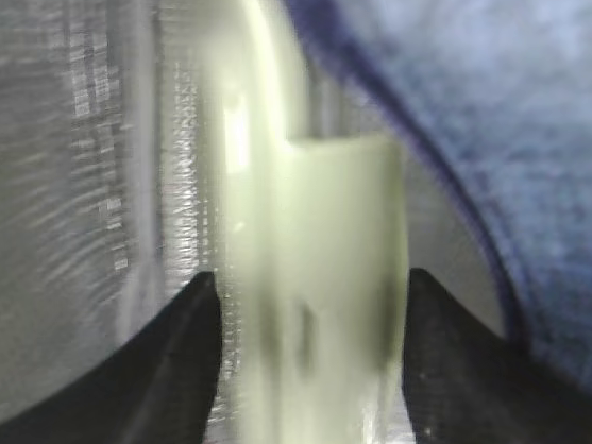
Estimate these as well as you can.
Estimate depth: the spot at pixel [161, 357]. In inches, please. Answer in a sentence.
The distance between the lens and the spot at pixel [161, 357] is 3.3 in.
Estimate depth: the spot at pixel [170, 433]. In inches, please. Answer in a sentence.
The distance between the lens and the spot at pixel [170, 433] is 3.2 in.
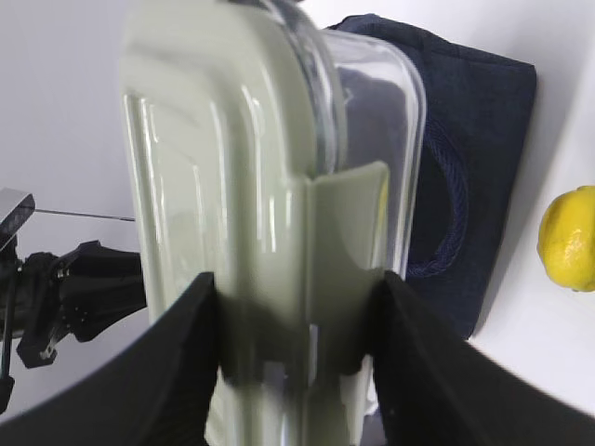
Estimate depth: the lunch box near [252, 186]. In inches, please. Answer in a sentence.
The distance between the lens and the lunch box near [252, 186] is 3.6 in.
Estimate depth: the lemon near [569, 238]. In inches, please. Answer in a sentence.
The distance between the lens and the lemon near [569, 238] is 11.4 in.
